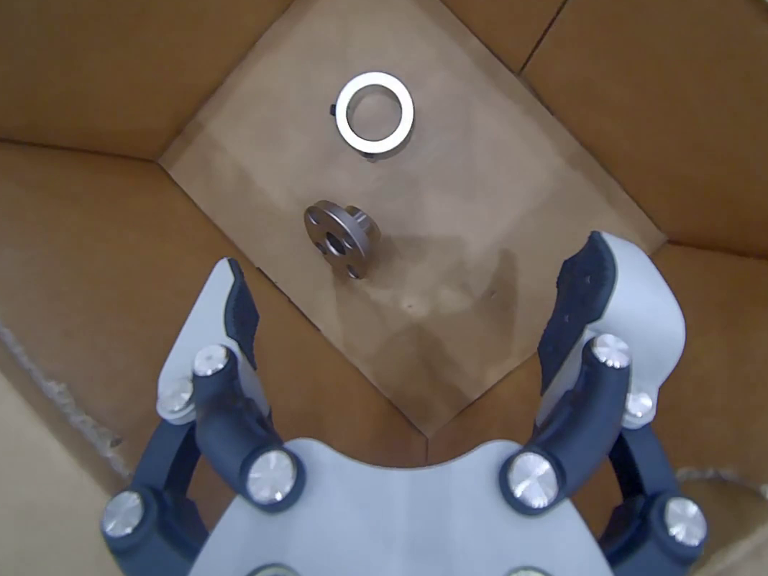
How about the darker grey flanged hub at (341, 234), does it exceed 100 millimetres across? No
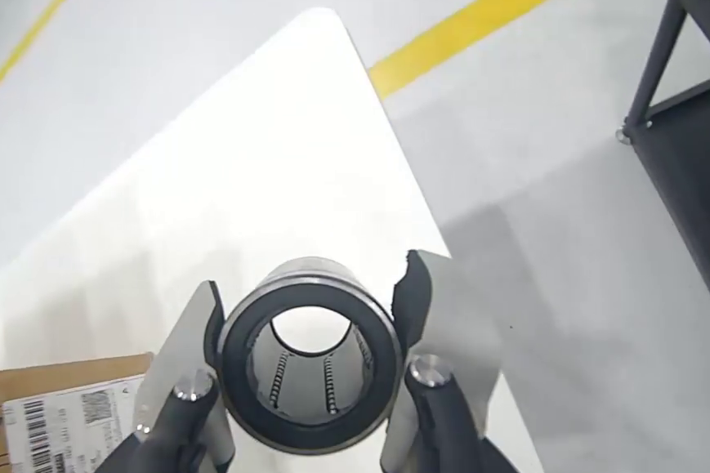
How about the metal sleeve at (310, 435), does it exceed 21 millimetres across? Yes
